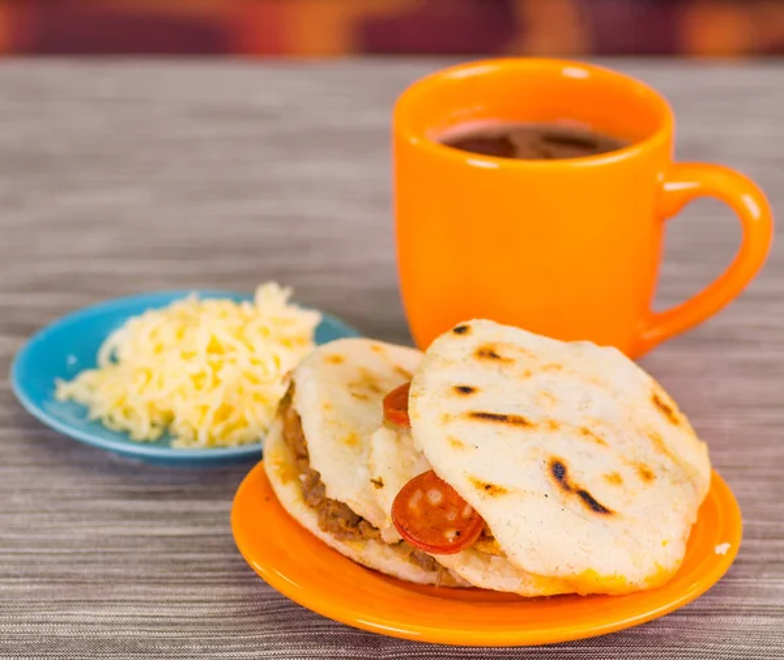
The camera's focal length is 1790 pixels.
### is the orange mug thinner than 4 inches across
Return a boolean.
true

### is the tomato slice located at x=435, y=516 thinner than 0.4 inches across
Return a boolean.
false

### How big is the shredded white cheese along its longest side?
3.4 inches

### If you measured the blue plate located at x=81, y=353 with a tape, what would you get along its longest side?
4.7 inches

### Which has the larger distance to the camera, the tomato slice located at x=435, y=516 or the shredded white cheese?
the shredded white cheese

